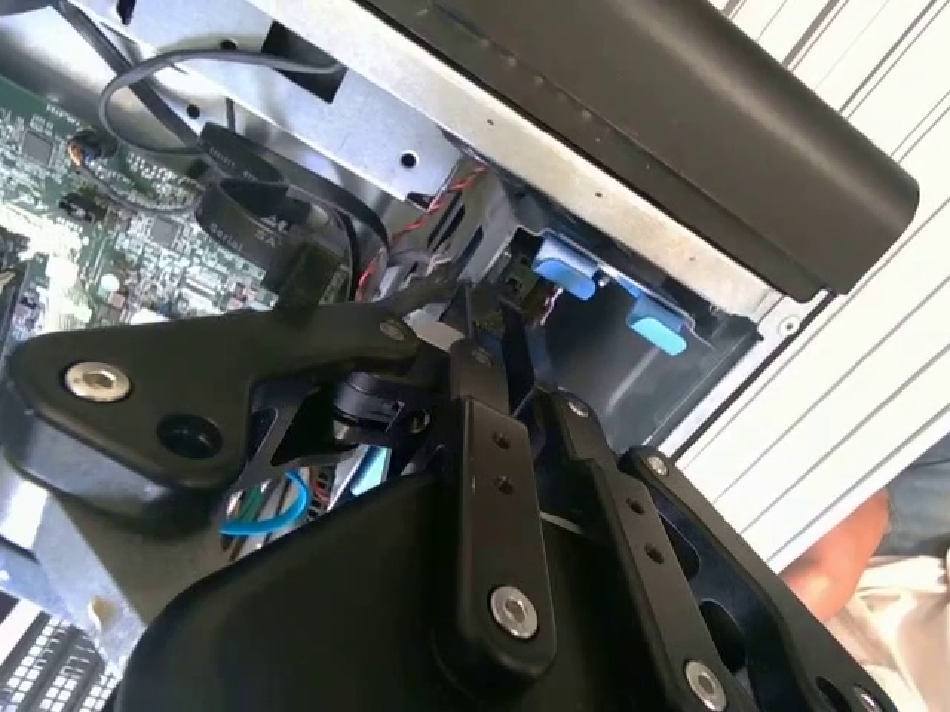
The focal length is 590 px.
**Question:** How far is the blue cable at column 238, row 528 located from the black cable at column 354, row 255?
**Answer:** Best guess: 0.130m.

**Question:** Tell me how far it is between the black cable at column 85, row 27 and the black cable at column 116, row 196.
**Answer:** Approximately 0.068m.

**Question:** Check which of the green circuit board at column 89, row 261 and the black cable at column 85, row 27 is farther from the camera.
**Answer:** The farther one is the green circuit board.

